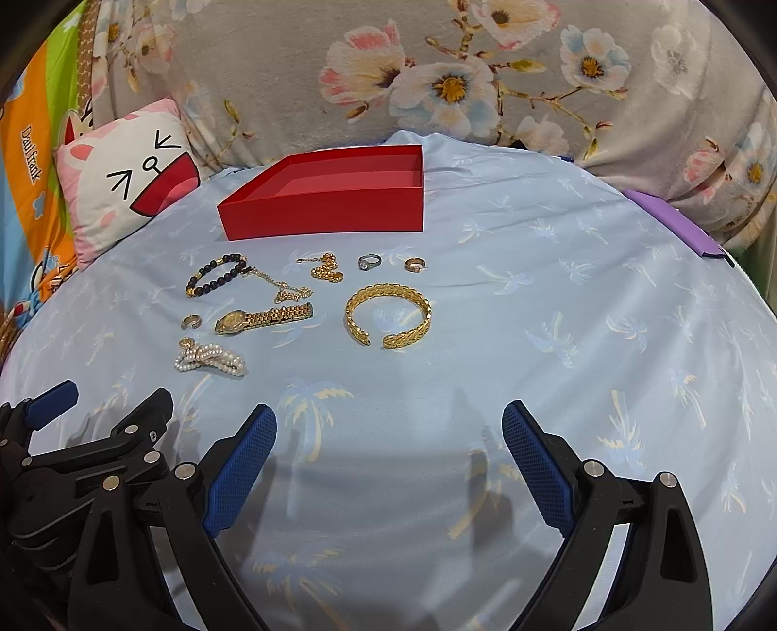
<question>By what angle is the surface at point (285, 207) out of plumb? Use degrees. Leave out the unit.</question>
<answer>1</answer>
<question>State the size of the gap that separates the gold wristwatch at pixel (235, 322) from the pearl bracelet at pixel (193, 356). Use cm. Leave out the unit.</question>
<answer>2</answer>
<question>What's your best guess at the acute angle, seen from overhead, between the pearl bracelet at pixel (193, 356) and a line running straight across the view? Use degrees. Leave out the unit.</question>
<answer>2</answer>
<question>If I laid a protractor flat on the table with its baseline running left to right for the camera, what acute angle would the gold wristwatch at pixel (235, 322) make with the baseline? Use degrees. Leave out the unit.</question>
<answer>6</answer>
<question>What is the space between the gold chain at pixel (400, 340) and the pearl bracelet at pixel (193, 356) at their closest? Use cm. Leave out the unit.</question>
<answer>7</answer>
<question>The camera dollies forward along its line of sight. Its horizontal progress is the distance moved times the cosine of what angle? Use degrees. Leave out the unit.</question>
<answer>41</answer>
